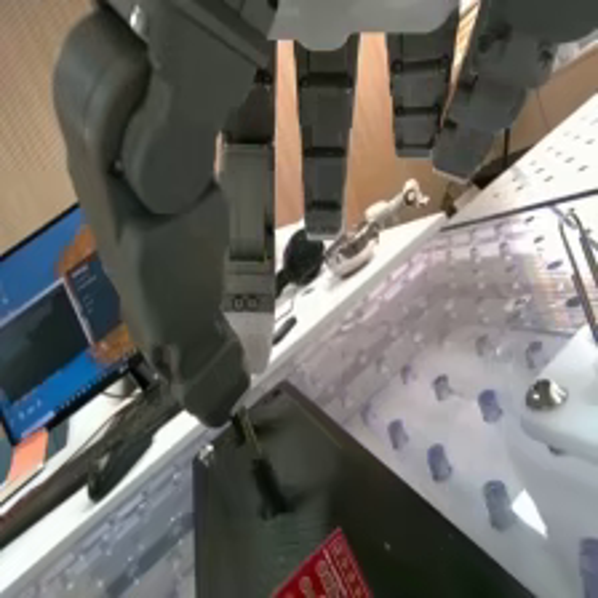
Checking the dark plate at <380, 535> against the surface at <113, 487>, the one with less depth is the dark plate at <380, 535>.
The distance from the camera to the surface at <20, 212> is 2232 millimetres.
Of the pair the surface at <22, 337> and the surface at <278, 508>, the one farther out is the surface at <22, 337>.
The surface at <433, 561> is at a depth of 82 millimetres.
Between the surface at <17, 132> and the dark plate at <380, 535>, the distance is 2896 millimetres.
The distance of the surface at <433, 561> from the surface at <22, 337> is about 1014 millimetres.
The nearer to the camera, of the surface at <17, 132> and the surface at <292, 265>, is the surface at <292, 265>.
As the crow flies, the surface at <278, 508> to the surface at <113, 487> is 506 millimetres.
